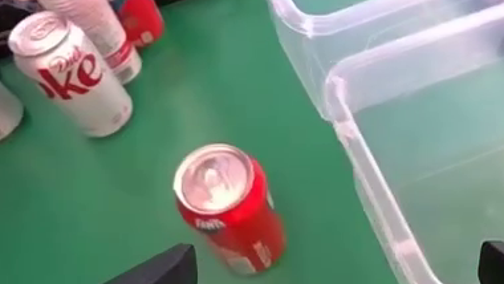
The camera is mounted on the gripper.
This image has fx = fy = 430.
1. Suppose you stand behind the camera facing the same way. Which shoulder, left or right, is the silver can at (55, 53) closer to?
left
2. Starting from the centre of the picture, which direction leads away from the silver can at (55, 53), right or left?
right
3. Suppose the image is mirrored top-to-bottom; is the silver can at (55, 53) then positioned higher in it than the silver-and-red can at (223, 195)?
no
